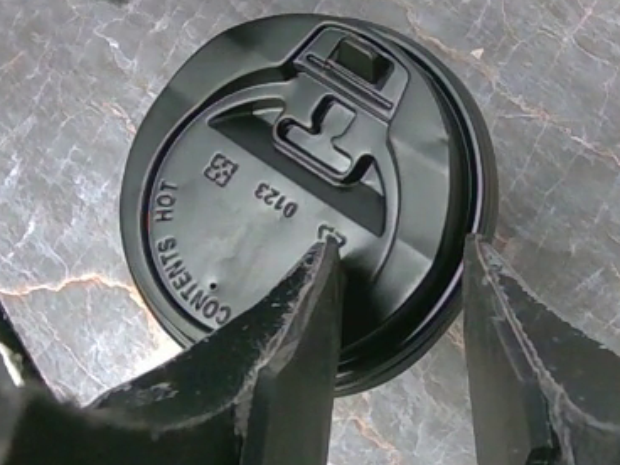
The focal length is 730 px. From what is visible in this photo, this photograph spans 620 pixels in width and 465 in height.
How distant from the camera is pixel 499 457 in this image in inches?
3.73

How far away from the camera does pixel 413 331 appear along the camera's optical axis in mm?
156

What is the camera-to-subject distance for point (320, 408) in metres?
0.118

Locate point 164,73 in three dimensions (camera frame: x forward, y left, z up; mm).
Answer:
(313, 60, 67)

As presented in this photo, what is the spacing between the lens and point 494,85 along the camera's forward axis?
0.901 ft

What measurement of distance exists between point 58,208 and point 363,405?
14.9 centimetres

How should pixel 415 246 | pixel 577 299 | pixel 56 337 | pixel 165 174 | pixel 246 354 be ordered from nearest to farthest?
1. pixel 246 354
2. pixel 415 246
3. pixel 165 174
4. pixel 577 299
5. pixel 56 337

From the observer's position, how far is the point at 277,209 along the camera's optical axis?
0.164m

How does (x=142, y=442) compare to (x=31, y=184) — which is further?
(x=31, y=184)

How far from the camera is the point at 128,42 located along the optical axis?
320mm

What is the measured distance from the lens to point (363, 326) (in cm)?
15.3

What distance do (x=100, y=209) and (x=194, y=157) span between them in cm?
14.9

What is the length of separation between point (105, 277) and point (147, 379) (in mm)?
226

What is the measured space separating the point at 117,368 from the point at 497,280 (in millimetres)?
212

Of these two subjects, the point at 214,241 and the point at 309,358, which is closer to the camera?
the point at 309,358

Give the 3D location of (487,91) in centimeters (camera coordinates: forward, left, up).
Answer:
(27.5, -7.0, 5.5)

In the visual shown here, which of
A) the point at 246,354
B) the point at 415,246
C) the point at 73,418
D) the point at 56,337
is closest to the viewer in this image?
the point at 73,418

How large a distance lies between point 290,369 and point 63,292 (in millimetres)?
239

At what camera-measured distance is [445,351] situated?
264mm

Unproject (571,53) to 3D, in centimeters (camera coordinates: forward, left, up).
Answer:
(26.8, -10.2, 7.0)

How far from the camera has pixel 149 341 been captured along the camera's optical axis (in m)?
0.295

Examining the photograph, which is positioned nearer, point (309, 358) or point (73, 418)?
point (73, 418)

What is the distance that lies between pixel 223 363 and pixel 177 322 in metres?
0.080
